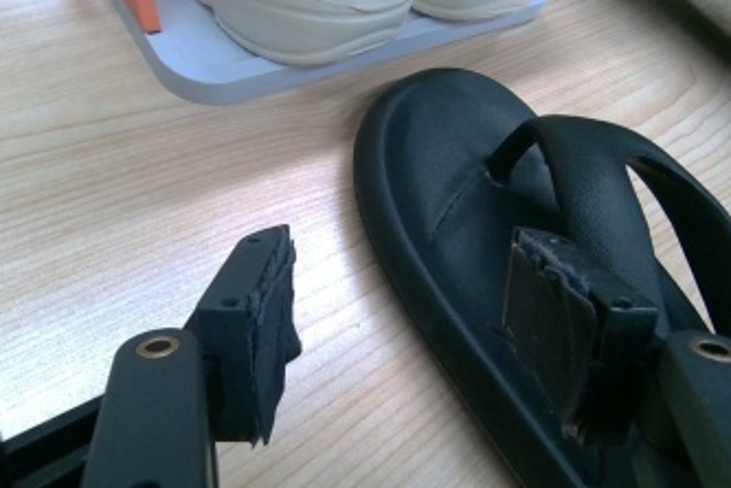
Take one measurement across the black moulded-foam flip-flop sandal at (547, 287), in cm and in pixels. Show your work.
Actual span ≈ 11.5 cm
Endpoints: (440, 358), (700, 187)
Apparent span = sqrt((700 - 440)^2 + (358 - 187)^2) = 311 px
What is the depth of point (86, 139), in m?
0.171
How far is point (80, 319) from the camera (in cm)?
14.6
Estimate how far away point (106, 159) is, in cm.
17.0
